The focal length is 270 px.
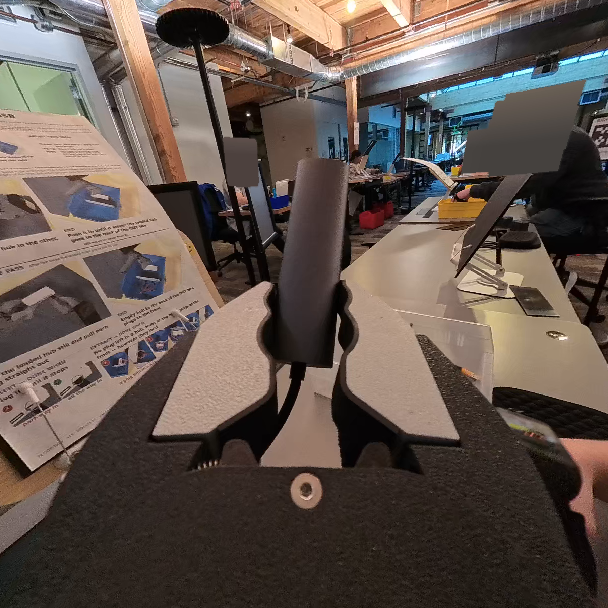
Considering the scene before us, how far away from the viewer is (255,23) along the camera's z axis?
4.183m

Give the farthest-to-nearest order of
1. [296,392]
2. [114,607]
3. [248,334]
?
[296,392] > [248,334] > [114,607]

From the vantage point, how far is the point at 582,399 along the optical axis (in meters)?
0.442

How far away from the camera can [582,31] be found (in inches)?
149.24

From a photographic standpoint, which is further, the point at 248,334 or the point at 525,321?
the point at 525,321

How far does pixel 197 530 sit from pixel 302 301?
3.33 inches

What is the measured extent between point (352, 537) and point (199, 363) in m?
0.057

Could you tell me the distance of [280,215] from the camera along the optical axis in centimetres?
251.2

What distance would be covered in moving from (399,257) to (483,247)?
1.342 ft

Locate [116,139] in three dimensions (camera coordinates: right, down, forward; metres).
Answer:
(-2.344, -2.066, 3.425)

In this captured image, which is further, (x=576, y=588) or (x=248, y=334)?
(x=248, y=334)

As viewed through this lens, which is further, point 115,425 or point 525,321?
point 525,321

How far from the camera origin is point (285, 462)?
1.343 ft

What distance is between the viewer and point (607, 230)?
57.03 inches

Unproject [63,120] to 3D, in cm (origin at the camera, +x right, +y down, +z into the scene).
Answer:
(-36.7, -27.9, 41.8)

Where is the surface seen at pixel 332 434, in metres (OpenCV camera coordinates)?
(0.048, 0.214, 0.441)

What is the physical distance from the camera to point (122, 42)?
224.5 centimetres

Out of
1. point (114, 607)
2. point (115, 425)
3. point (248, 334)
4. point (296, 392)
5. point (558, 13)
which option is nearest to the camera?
point (114, 607)

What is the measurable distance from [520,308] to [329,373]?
0.655 metres

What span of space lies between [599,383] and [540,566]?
2.118ft

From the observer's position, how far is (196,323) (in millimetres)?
441

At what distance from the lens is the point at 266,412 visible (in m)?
0.071

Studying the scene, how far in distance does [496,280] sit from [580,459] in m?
0.736
